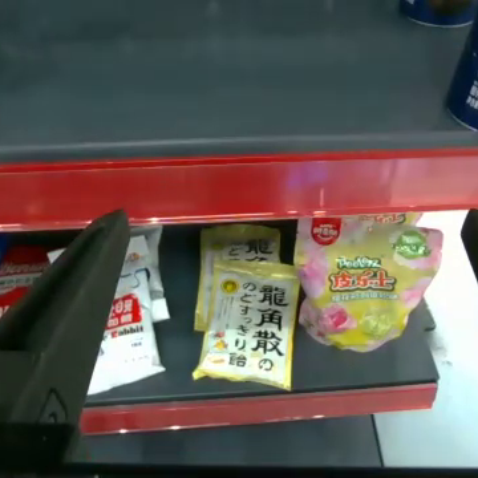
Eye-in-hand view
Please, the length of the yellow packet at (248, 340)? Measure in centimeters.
close to 18.0 cm
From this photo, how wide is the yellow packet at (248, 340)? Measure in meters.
roughly 0.119 m
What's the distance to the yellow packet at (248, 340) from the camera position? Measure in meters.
The depth is 0.606 m.
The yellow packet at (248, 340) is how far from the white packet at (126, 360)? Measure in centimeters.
Looks like 16.7 cm.
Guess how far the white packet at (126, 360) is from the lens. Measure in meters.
About 0.592 m from the camera.
